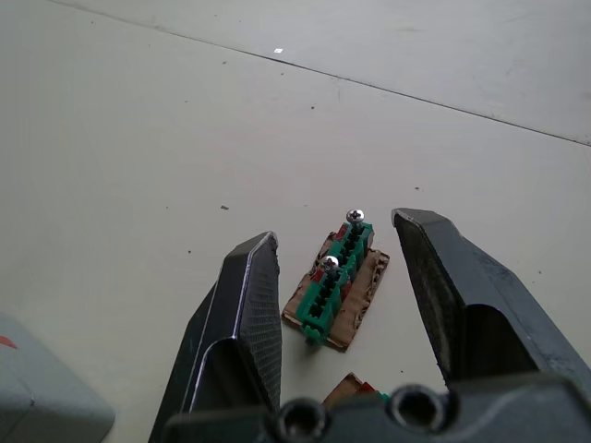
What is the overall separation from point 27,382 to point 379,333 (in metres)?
0.103

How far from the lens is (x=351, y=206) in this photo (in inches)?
5.87

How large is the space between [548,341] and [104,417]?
11.6 centimetres

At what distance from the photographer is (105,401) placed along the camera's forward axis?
11.3cm

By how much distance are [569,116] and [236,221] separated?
16.7cm

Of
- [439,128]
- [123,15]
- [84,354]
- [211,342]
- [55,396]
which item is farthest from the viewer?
[123,15]

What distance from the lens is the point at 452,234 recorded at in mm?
72

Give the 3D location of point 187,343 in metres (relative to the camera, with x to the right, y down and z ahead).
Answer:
(-0.019, 0.022, 0.062)

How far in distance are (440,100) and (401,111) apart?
22 millimetres

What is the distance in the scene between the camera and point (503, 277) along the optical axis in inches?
2.49

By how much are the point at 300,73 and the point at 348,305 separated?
0.132 m

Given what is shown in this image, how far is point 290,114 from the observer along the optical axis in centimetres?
17.9

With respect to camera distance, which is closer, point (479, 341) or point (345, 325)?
point (479, 341)

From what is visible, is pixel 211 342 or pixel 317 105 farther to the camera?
pixel 317 105

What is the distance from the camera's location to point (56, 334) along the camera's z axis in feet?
0.405

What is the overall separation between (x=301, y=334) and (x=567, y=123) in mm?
161

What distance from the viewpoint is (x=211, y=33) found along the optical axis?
8.67 inches

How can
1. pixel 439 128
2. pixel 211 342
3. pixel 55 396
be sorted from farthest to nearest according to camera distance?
1. pixel 439 128
2. pixel 55 396
3. pixel 211 342

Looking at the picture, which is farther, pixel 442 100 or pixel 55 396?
pixel 442 100

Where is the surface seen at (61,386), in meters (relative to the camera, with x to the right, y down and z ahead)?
(-0.067, 0.048, 0.103)

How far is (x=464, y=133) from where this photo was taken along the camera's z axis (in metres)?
0.169

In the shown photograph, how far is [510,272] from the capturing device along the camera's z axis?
0.211 ft

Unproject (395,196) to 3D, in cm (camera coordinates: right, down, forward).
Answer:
(4.2, -0.9, 15.1)
